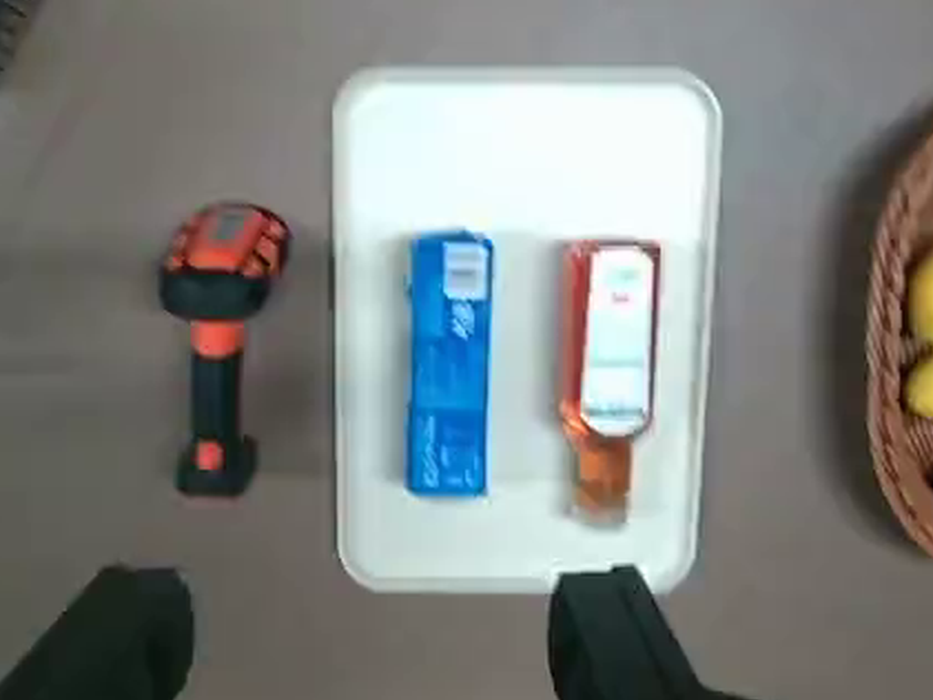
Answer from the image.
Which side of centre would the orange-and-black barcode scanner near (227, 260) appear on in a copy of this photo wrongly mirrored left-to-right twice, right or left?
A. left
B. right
A
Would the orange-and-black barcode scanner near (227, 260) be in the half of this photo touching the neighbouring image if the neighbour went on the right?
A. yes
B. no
B
